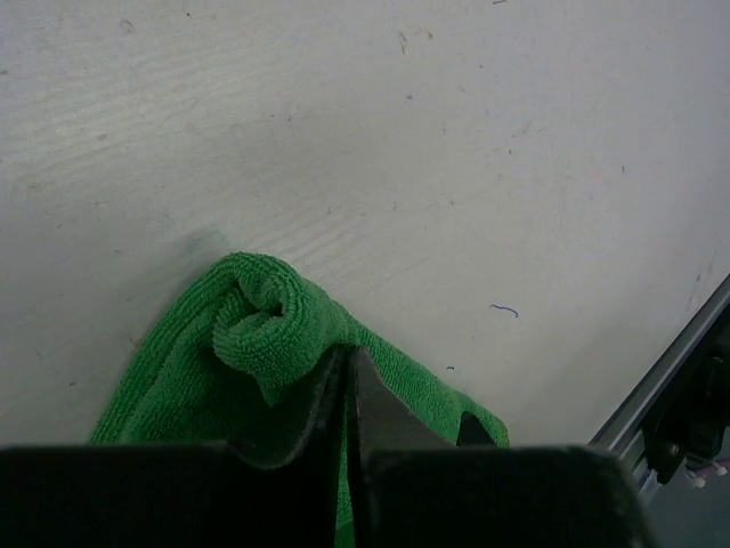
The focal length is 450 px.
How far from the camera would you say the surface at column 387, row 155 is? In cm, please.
17.3 centimeters

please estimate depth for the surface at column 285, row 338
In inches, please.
4.6 inches

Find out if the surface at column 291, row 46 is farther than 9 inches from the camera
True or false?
false

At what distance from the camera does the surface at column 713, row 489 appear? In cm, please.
45.9 centimeters

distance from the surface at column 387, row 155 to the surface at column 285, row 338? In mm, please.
90 millimeters

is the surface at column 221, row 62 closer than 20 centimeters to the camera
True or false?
true

